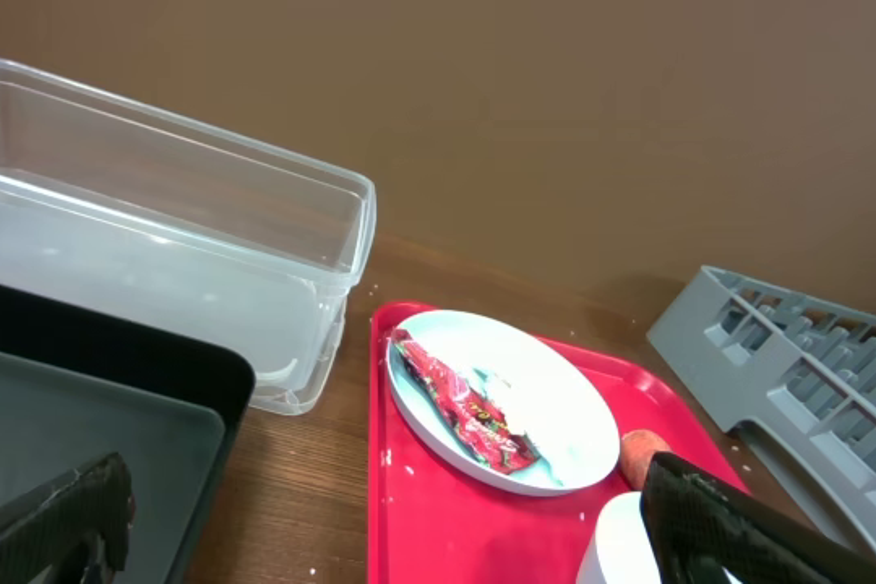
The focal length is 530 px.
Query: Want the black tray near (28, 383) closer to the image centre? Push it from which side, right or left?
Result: Left.
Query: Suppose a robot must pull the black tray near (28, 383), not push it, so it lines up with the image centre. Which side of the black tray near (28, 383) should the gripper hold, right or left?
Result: Right.
